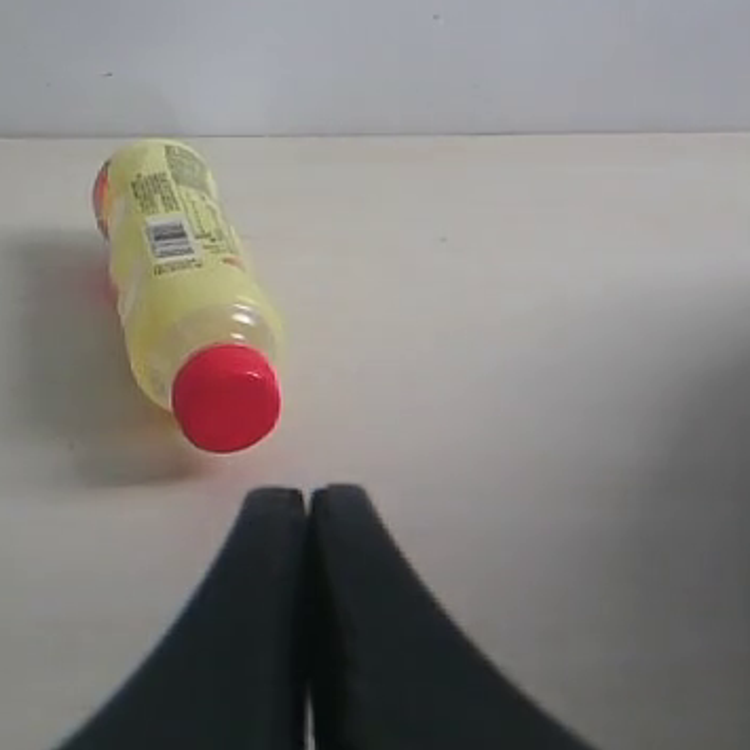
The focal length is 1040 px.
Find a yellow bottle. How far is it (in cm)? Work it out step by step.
Location: (172, 263)
Endpoints: (117, 312), (255, 281)
Size in the image = √((255 - 117)² + (312 - 281)²) = 141 px
Physical size ≈ 5.8 cm
Distance from the camera = focal length · physical size / size in the image = 1040 · 5.8 / 141 = 42.8 cm
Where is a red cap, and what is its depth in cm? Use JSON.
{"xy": [229, 398], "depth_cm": 37.4}
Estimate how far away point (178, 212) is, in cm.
46.0
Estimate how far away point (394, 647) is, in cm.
8.2
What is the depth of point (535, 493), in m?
0.404
